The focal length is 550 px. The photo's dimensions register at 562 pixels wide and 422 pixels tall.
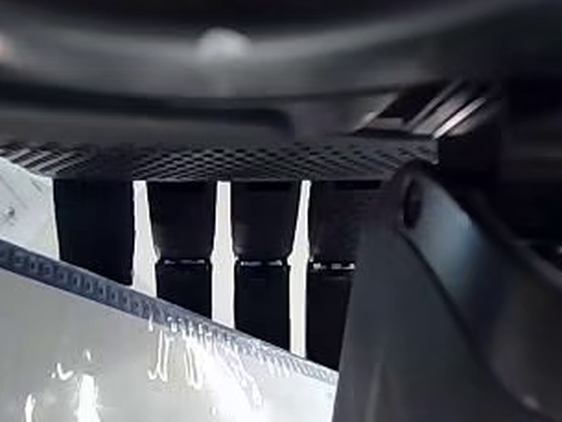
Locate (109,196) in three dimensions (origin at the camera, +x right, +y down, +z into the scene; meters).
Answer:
(-0.039, -0.003, 0.124)

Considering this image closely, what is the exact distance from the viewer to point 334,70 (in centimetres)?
5.1

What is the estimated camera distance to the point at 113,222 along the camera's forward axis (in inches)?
4.97

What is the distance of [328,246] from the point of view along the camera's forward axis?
133mm

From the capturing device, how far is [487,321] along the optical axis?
0.159ft

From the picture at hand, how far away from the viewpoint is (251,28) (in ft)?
0.158

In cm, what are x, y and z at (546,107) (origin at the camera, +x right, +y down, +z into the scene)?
(2.4, -0.9, 5.4)

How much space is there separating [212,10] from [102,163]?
42mm

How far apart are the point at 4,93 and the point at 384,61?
0.115 ft

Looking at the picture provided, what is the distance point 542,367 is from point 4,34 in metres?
0.053

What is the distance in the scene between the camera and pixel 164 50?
0.049 metres

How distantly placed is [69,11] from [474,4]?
33 millimetres

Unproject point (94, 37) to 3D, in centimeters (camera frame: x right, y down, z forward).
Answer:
(-1.6, -1.5, 4.8)

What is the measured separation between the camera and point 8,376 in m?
0.061

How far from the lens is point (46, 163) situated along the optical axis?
8.5 cm

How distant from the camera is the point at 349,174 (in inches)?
3.74
